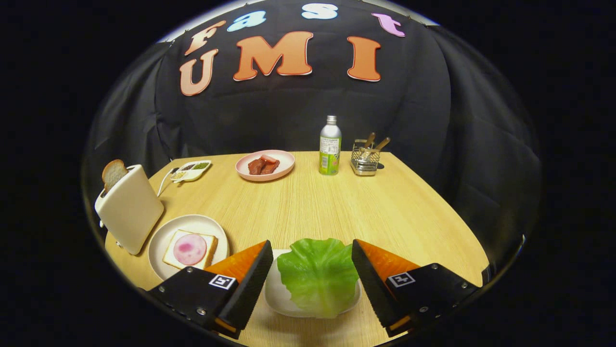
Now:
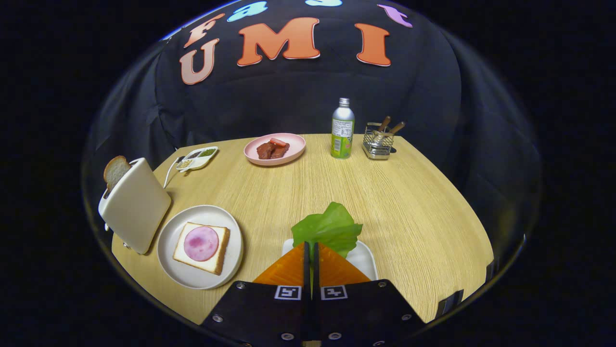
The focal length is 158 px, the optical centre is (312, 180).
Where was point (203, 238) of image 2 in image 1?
[192, 244]
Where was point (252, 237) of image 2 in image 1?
[239, 246]
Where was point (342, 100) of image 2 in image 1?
[330, 118]
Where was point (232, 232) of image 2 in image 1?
[220, 240]
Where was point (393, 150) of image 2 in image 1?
[381, 166]
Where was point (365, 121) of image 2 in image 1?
[353, 138]
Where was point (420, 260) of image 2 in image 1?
hidden
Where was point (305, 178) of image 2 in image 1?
[292, 193]
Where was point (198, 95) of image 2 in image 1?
[195, 107]
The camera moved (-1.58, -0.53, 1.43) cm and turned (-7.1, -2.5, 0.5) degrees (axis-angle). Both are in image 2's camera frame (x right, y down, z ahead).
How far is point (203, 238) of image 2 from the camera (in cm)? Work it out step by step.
Match in image 1: (192, 244)
Lens distortion: too large to triangulate
Depth by eye ~ 20.5 cm
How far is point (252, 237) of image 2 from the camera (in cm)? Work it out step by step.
Match in image 1: (239, 246)
Lens distortion: too large to triangulate
Depth by eye ~ 25.1 cm
